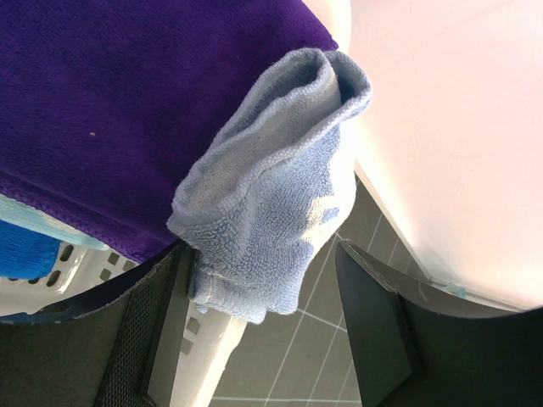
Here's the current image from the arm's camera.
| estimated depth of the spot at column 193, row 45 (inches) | 6 |
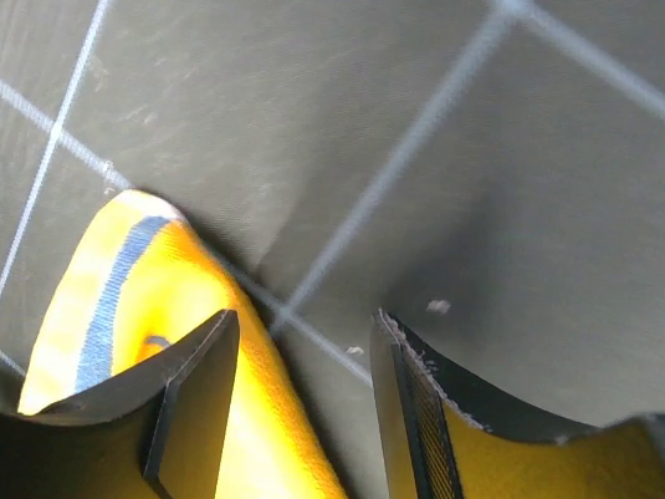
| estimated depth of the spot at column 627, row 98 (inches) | 5 |
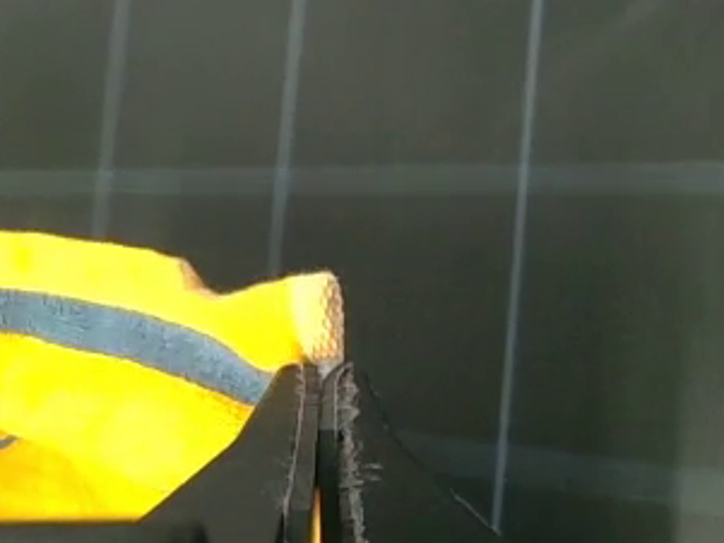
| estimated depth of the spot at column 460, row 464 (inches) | 14 |
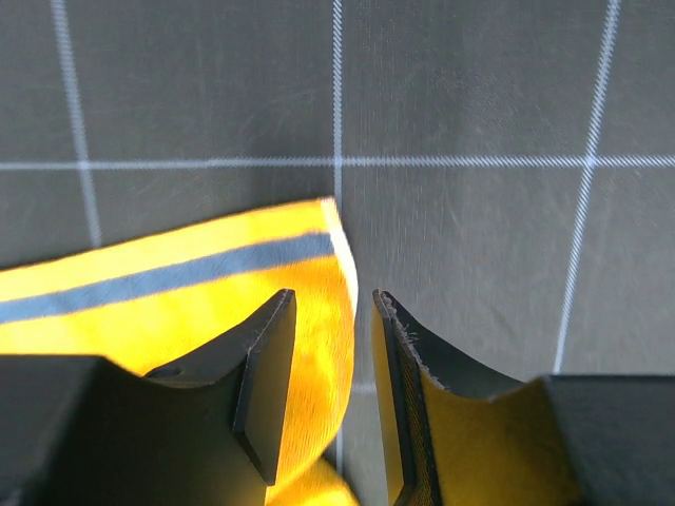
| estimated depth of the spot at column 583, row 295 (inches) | 7 |
